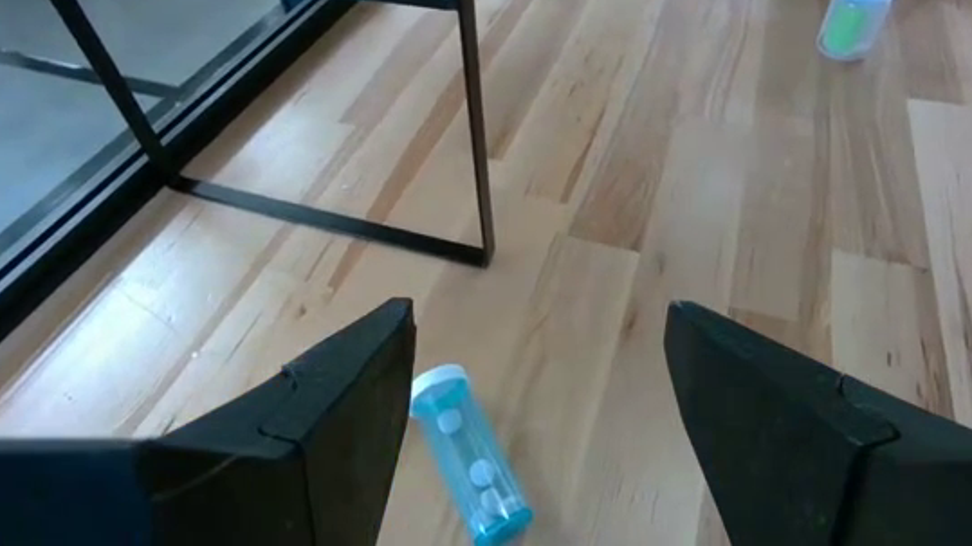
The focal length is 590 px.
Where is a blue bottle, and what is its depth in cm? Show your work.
Location: (464, 456)
Endpoints: (438, 470), (497, 442)
Size in pixels = √((497 − 438)² + (470 − 442)²) = 65 px
Real size ≈ 2.3 cm
Distance = focal length × real size ÷ size in pixels = 590 × 2.3 ÷ 65 = 20.9 cm
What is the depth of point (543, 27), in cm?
43.3
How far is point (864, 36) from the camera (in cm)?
37.2
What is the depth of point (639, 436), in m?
0.224
